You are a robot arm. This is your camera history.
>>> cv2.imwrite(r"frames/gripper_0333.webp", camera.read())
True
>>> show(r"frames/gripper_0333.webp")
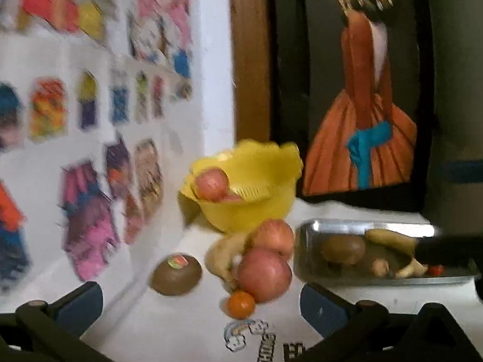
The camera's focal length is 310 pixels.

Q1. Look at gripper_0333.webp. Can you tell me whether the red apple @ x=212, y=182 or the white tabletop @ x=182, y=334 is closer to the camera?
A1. white tabletop

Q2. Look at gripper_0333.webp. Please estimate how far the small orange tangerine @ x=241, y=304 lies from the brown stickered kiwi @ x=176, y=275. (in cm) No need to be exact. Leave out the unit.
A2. 8

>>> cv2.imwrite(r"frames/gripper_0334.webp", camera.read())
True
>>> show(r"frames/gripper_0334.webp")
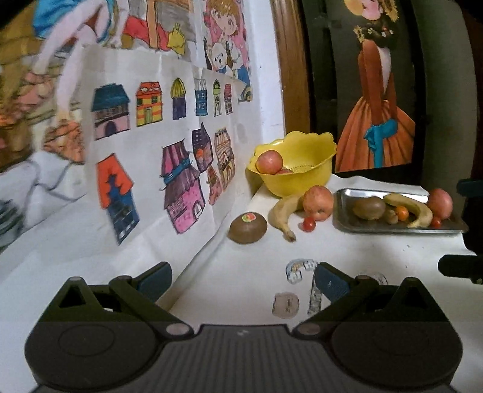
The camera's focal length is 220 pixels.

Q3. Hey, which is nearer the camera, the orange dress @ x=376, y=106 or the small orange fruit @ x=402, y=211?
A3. small orange fruit

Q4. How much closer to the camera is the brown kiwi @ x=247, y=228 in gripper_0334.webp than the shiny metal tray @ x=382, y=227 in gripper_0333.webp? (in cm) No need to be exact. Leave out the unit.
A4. 14

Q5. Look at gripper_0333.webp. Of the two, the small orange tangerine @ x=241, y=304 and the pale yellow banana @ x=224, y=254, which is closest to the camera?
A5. small orange tangerine

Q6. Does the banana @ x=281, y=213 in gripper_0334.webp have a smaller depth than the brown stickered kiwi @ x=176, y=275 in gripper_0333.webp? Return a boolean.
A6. false

